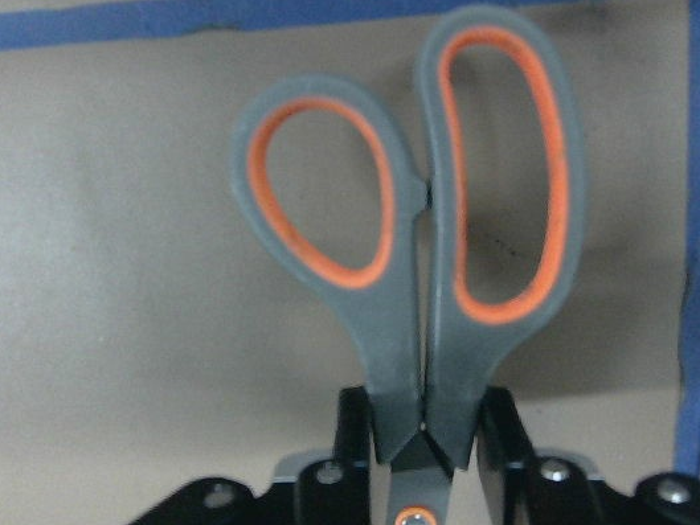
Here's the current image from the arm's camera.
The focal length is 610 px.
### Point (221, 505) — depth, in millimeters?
Roughly 101 mm

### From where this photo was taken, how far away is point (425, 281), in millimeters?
Roughly 171 mm

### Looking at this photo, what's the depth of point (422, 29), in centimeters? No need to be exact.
Roughly 17 cm

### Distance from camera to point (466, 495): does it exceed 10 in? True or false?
False

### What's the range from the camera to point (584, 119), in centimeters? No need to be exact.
Roughly 17 cm

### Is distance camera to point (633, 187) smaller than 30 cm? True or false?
True

